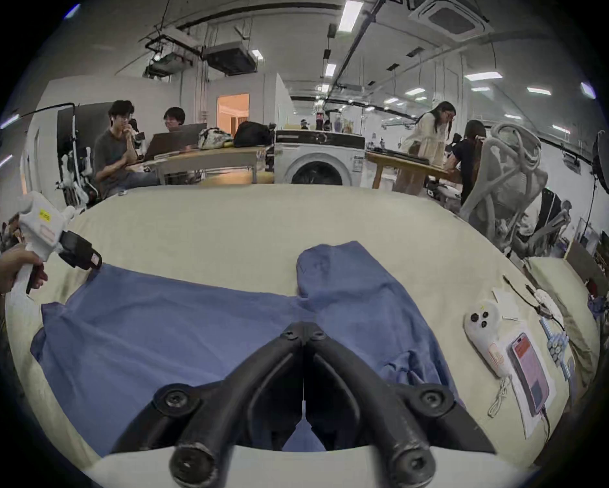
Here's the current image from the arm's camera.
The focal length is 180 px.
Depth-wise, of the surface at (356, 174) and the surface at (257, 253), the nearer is the surface at (257, 253).
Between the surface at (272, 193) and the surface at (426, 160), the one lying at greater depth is the surface at (426, 160).
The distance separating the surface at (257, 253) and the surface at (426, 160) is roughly 1.370 m.
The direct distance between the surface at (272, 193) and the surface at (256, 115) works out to 5.637 m.
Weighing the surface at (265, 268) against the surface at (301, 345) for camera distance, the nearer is the surface at (301, 345).
